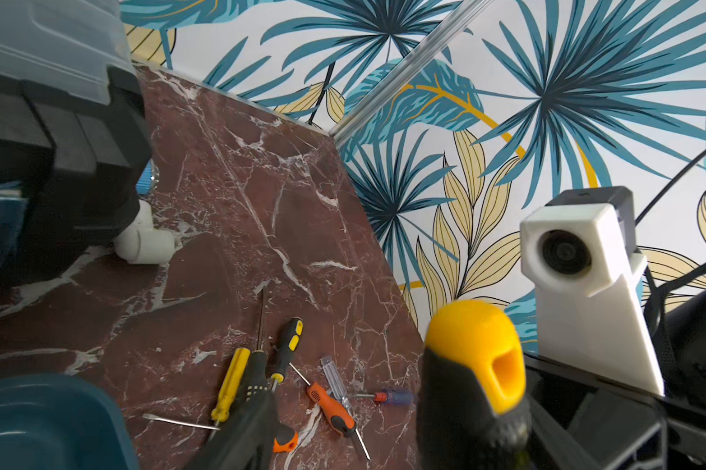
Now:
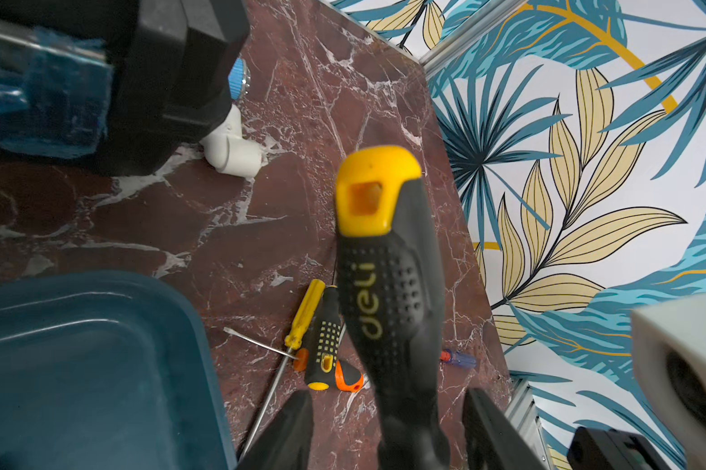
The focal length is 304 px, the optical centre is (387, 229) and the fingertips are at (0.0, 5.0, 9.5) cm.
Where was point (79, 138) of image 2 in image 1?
out of view
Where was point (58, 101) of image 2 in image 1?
out of view
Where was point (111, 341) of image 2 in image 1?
[14, 455]
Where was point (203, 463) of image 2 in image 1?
out of view
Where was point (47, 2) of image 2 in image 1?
out of view
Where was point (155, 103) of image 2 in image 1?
[67, 220]
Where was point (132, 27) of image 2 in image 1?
[48, 171]
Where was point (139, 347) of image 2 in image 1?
[47, 454]
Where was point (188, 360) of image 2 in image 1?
[105, 454]
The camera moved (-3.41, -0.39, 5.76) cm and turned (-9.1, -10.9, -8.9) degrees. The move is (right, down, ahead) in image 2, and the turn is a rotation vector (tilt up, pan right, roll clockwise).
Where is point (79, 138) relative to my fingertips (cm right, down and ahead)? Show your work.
Match in image 1: out of view, so can't triangulate
Estimated depth ≈ 15.7 cm
Right of the camera ≈ -16.0 cm
Down from the camera ≈ -4.4 cm
Offset = (right, down, depth) − fingertips = (-16.0, -4.4, 15.7) − (0.0, 5.0, 9.5) = (-16.0, -9.4, 6.2) cm
Is that point where the fingertips would close? no
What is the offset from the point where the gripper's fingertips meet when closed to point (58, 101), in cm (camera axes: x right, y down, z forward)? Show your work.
Match in image 1: out of view, so can't triangulate
Estimated depth ≈ 13.3 cm
Right of the camera ≈ -14.5 cm
Down from the camera ≈ -5.3 cm
Offset = (right, down, depth) − fingertips = (-14.5, -5.3, 13.3) − (0.0, 5.0, 9.5) = (-14.5, -10.3, 3.8) cm
Is that point where the fingertips would close? no
